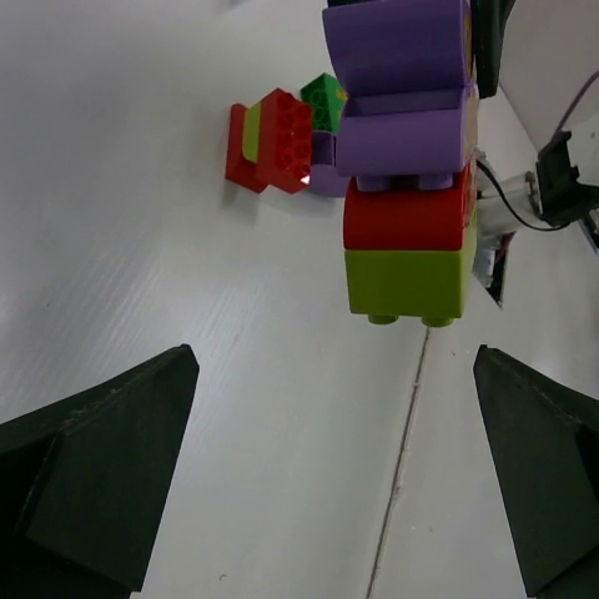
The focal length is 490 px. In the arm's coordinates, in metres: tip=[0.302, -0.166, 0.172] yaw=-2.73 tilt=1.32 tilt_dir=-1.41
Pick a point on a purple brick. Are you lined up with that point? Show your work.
Purple brick: pixel (391, 46)
Spot straight below the gripper: (119, 412)
Error right in the picture ≈ -0.032 m, after correcting for the viewing angle (in raw pixels, the point is right of the landing spot)
Error up in the picture ≈ 0.059 m
Picture right, in the arm's axes = (cos(yaw), sin(yaw)) = (cos(-2.73), sin(-2.73)) = (-0.916, -0.400)
Picture up, in the arm's axes = (-sin(yaw), cos(yaw)) = (0.400, -0.916)
Move = error right × picture right + error up × picture up = -0.032 × (-0.916, -0.400) + 0.059 × (0.400, -0.916) = (0.053, -0.041) m
Goal = tip + move = (0.302, -0.166) + (0.053, -0.041) = (0.355, -0.207) m
Distance to move = √(0.053² + (-0.041)²) = 0.067 m
Lined up (within 0.02 m)? 0.067 ≥ 0.02, so no
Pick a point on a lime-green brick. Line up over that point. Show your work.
Lime-green brick: pixel (418, 283)
Spot straight below the gripper: (119, 412)
Error right in the picture ≈ -0.004 m
Error up in the picture ≈ 0.014 m
Picture right, in the arm's axes = (cos(yaw), sin(yaw)) = (cos(-2.73), sin(-2.73)) = (-0.916, -0.400)
Picture up, in the arm's axes = (-sin(yaw), cos(yaw)) = (0.400, -0.916)
Move = error right × picture right + error up × picture up = -0.004 × (-0.916, -0.400) + 0.014 × (0.400, -0.916) = (0.009, -0.011) m
Goal = tip + move = (0.302, -0.166) + (0.009, -0.011) = (0.311, -0.177) m
Distance to move = √(0.009² + (-0.011)²) = 0.014 m
Lined up before the move (within 0.02 m)? 0.014 < 0.02, so yes
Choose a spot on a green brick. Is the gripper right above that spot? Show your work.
Green brick: pixel (252, 124)
Spot straight below the gripper: (119, 412)
Error right in the picture ≈ 0.049 m
Error up in the picture ≈ 0.200 m
Picture right, in the arm's axes = (cos(yaw), sin(yaw)) = (cos(-2.73), sin(-2.73)) = (-0.916, -0.400)
Picture up, in the arm's axes = (-sin(yaw), cos(yaw)) = (0.400, -0.916)
Move = error right × picture right + error up × picture up = 0.049 × (-0.916, -0.400) + 0.200 × (0.400, -0.916) = (0.035, -0.203) m
Goal = tip + move = (0.302, -0.166) + (0.035, -0.203) = (0.337, -0.369) m
Distance to move = √(0.035² + (-0.203)²) = 0.206 m
Lined up (within 0.02 m)? 0.206 ≥ 0.02, so no
